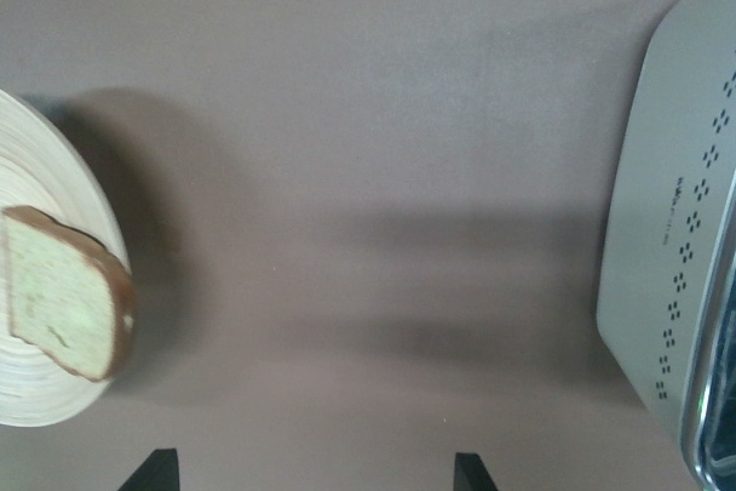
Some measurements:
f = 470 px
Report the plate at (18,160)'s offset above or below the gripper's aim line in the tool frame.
14.4 centimetres up

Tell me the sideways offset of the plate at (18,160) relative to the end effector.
26.8 centimetres left

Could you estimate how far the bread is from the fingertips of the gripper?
~28.9 centimetres

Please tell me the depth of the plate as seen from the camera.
~39.2 centimetres

